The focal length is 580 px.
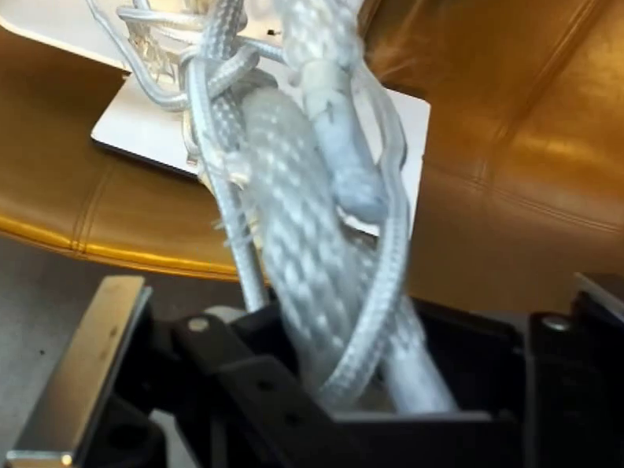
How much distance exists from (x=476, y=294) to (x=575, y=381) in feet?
1.80

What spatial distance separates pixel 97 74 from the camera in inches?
22.03

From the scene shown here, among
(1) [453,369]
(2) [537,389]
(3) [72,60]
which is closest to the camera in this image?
(2) [537,389]

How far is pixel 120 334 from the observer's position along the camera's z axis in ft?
0.37

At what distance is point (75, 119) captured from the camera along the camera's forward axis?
51.1cm

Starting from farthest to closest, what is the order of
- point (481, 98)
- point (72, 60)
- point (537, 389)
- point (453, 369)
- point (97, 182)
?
point (481, 98) > point (72, 60) > point (97, 182) > point (453, 369) > point (537, 389)

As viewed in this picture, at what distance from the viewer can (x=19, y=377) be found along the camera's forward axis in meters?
0.48

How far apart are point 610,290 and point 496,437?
5.6 cm

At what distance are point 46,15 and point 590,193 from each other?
65.9cm

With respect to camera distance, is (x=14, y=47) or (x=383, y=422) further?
(x=14, y=47)

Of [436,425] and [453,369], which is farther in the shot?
[453,369]

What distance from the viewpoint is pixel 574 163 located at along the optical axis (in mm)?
750

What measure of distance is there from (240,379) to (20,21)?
1.540 feet

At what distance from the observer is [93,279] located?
0.58 metres

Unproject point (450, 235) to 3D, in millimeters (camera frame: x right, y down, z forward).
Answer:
(154, 2, 680)

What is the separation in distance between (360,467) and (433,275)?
54.5 centimetres

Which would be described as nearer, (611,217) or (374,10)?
(374,10)

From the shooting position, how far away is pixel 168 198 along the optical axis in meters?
0.49

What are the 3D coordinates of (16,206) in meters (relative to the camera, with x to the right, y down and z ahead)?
(-0.232, -0.022, 0.428)

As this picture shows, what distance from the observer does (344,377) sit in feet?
0.41

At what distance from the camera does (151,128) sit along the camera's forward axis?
1.688ft

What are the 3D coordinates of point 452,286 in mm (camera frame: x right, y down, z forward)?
(141, 54, 617)

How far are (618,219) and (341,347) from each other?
0.76m
